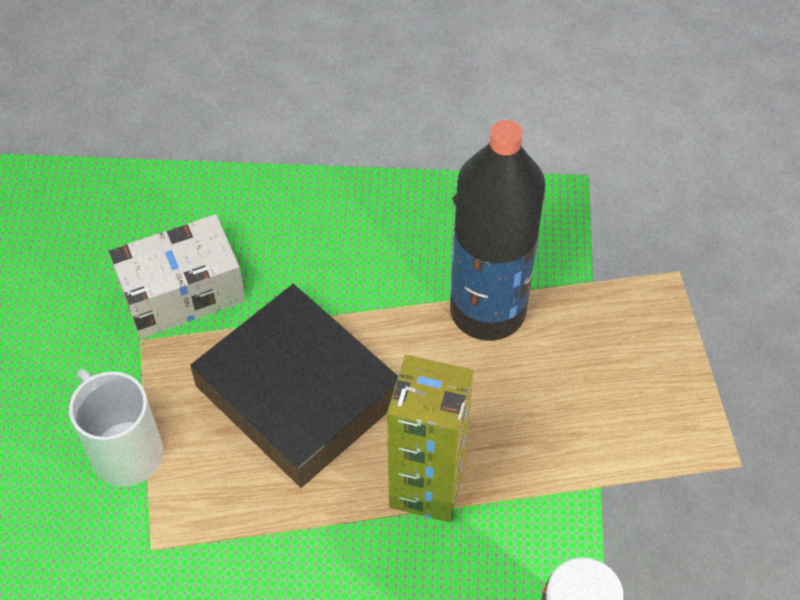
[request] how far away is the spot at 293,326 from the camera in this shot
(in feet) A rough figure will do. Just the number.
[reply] 5
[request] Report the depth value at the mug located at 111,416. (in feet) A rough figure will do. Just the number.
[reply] 5
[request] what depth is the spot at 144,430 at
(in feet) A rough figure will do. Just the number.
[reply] 4
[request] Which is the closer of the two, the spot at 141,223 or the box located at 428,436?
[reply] box located at 428,436
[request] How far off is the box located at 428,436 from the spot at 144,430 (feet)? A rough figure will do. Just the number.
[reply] 1
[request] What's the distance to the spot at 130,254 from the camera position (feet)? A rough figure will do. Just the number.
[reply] 5
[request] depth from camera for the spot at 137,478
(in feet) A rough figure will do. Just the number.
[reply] 5
